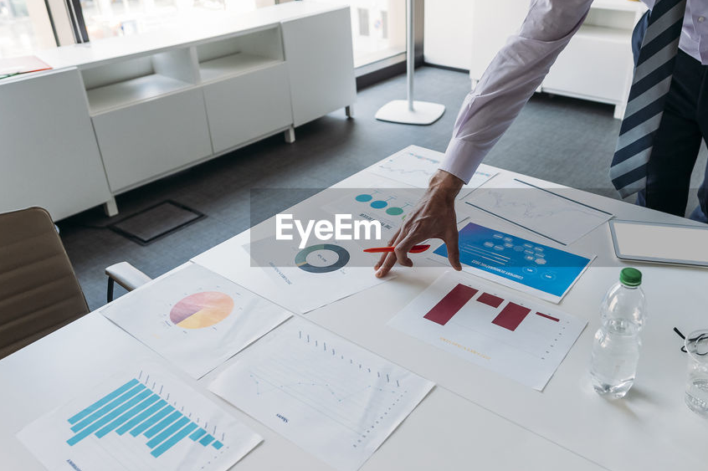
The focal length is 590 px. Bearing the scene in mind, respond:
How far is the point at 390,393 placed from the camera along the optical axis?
3.23 ft

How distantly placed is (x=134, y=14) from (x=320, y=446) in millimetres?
3348

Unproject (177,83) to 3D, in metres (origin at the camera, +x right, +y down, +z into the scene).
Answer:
(-0.97, -0.85, 3.35)

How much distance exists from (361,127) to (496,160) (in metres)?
1.07

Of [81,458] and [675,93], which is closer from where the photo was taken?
[81,458]

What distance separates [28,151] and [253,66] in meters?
1.38

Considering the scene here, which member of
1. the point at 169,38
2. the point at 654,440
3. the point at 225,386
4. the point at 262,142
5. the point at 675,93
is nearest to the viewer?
the point at 654,440

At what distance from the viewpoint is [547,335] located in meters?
1.08

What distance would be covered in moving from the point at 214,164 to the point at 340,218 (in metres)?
2.36

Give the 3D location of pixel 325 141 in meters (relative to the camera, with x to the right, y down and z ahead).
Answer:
(-0.18, -0.63, 3.94)

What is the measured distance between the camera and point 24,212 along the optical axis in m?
1.45

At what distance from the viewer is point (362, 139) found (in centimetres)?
396

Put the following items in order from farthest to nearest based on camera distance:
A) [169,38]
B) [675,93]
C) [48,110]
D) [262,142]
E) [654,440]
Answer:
[262,142] > [169,38] > [48,110] > [675,93] > [654,440]

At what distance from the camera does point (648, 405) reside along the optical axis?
92 cm

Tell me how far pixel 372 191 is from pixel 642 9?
123 inches

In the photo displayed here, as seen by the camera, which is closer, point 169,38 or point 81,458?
point 81,458

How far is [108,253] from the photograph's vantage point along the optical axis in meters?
2.84

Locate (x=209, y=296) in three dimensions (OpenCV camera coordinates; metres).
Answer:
(-0.29, 0.13, 1.25)

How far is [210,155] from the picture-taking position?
136 inches

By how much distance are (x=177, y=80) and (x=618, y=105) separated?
2919mm

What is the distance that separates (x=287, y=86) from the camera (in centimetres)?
373

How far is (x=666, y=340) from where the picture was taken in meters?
1.04

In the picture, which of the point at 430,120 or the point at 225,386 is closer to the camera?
the point at 225,386
